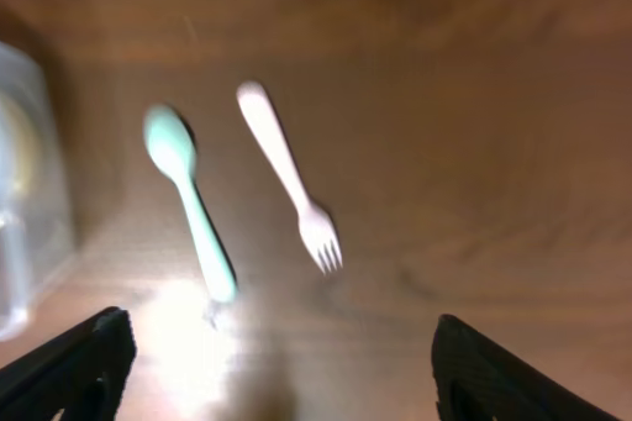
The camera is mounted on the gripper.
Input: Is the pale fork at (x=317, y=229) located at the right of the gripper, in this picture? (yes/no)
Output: Yes
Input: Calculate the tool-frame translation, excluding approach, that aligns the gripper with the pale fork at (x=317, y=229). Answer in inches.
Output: 1.2 inches right / 3.2 inches down
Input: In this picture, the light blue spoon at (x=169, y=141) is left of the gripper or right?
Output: Left
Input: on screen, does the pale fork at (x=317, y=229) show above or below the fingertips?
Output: Above
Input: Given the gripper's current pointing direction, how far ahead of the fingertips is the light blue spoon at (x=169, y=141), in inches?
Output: 8.5 inches
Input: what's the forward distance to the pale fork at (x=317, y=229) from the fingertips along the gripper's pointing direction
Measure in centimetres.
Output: 20.5 centimetres
